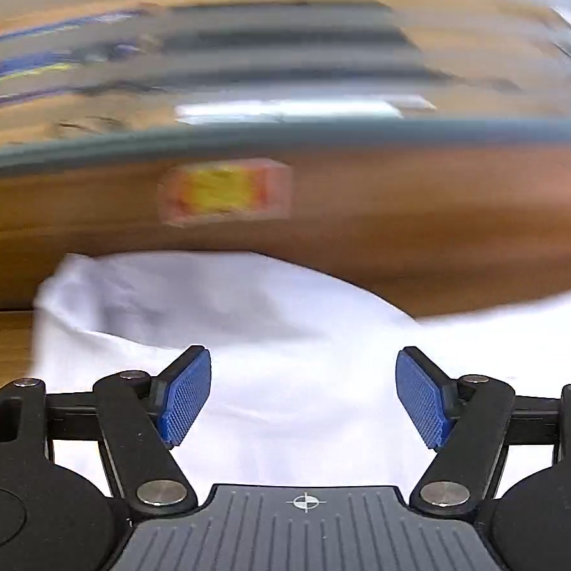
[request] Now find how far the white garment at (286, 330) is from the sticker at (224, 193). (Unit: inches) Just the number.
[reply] 3.5
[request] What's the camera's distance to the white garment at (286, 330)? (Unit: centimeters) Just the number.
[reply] 28.7
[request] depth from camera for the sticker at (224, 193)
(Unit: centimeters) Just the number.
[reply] 28.0
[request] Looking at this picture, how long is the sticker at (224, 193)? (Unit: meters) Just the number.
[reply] 0.079
